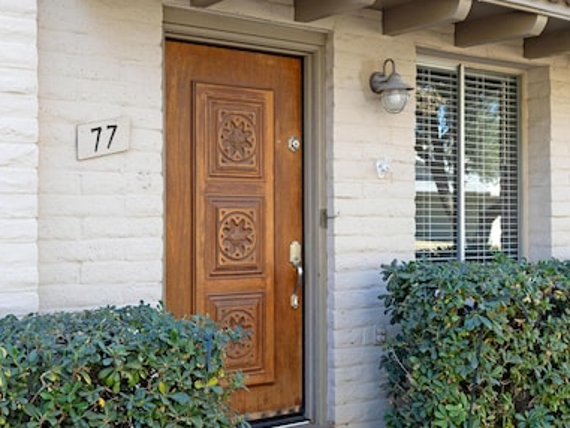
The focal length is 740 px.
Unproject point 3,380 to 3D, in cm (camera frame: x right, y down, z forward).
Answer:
(-102, 61, 264)

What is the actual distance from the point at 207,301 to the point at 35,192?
1.31 meters

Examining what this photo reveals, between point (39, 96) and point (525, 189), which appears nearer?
point (39, 96)

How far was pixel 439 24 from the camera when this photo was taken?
447 centimetres

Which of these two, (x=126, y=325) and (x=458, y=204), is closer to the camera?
(x=126, y=325)

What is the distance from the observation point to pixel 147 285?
12.9 feet

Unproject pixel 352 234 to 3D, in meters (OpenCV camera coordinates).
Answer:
(0.42, 0.13, 4.71)

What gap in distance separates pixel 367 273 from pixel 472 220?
52.4 inches

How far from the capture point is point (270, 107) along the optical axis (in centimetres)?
463

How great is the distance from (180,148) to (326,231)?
1074mm

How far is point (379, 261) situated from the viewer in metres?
4.86

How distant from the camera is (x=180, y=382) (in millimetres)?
2888

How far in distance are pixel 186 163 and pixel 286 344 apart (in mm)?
1328

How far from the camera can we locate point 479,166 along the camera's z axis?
5771 millimetres

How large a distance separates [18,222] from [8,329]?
2.22ft

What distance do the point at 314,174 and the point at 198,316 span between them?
175 cm

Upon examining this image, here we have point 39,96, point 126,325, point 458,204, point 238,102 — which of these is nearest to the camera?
point 126,325

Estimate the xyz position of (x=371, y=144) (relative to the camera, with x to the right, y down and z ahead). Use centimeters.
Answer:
(56, -45, 483)

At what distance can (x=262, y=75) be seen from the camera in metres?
4.61

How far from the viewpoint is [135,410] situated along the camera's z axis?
2801mm

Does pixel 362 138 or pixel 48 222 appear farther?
pixel 362 138

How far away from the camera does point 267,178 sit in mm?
4609

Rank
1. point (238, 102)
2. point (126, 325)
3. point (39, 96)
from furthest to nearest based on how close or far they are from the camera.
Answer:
point (238, 102) → point (39, 96) → point (126, 325)
